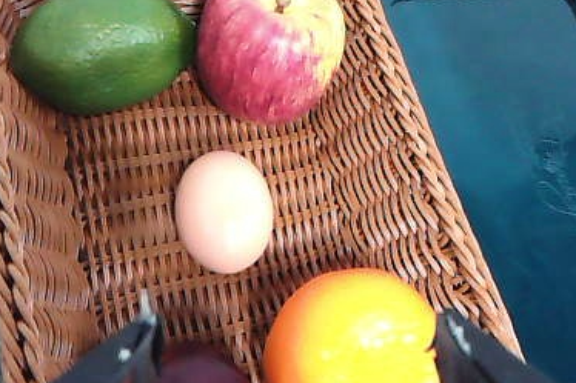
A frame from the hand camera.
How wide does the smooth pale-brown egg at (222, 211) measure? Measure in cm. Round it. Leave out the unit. 4
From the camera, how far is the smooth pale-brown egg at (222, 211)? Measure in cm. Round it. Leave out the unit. 30
